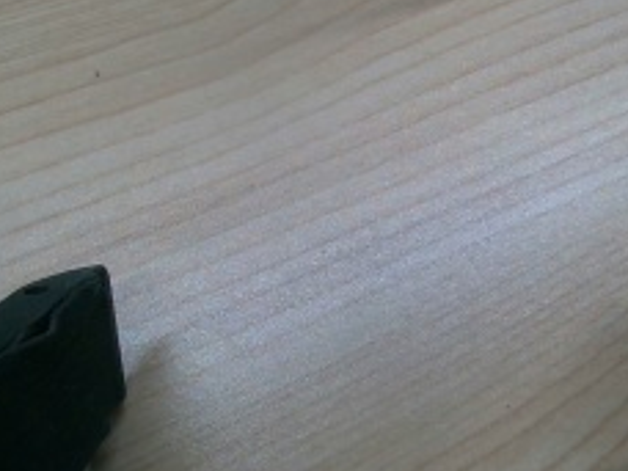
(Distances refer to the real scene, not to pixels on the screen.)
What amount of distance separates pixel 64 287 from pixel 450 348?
6.1 cm

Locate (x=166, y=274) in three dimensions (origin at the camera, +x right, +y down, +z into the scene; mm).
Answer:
(-26, 7, 110)

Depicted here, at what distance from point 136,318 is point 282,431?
1.29 inches

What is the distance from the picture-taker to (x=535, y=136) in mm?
119

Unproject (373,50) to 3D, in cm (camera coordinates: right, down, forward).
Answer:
(1.3, -4.0, 13.2)

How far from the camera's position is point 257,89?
12.8 centimetres

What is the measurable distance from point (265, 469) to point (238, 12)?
0.10m

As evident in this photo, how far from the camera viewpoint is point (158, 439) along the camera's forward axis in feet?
0.32

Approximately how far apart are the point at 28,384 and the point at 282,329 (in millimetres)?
44

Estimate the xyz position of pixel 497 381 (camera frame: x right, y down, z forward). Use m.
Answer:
(0.030, 0.024, 0.097)

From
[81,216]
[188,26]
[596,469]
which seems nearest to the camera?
[596,469]

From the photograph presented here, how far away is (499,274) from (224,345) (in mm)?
50

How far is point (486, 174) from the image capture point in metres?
0.12

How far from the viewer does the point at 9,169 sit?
122 mm

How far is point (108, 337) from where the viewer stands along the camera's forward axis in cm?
8.4

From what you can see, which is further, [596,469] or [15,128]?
[15,128]

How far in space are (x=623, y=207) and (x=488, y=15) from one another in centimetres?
5.5

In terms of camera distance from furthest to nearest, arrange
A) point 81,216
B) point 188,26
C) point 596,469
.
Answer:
point 188,26 > point 81,216 > point 596,469

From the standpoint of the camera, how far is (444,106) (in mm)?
124

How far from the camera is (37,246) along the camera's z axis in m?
0.11

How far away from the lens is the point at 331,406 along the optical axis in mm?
97

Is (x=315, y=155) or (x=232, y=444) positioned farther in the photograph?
(x=315, y=155)
